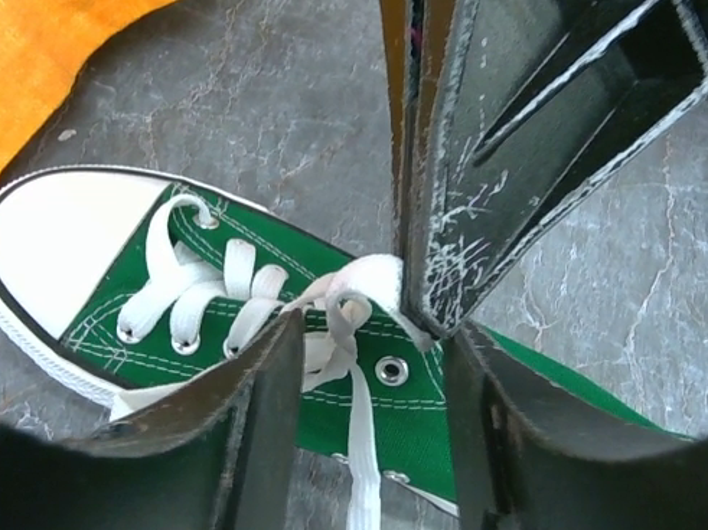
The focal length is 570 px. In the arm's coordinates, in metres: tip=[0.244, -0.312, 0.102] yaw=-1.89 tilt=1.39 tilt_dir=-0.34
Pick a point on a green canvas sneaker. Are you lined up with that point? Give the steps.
Green canvas sneaker: at (131, 278)
Going straight down, the gripper lands at: (372, 323)
Offset right in the picture ≈ -0.076 m
Offset up in the picture ≈ 0.027 m
Picture right, in the arm's axes = (cos(yaw), sin(yaw)) = (cos(-1.89), sin(-1.89)) = (-0.314, -0.949)
Picture up, in the arm's axes = (-sin(yaw), cos(yaw)) = (0.949, -0.314)
Move = offset right * picture right + offset up * picture up = -0.076 * (-0.314, -0.949) + 0.027 * (0.949, -0.314) = (0.049, 0.064) m
Target = tip + move = (0.244, -0.312) + (0.049, 0.064) = (0.293, -0.248) m
Distance to move = sqrt(0.049^2 + 0.064^2) = 0.081 m
Lined up (within 0.02 m)? 0.081 >= 0.02, so no
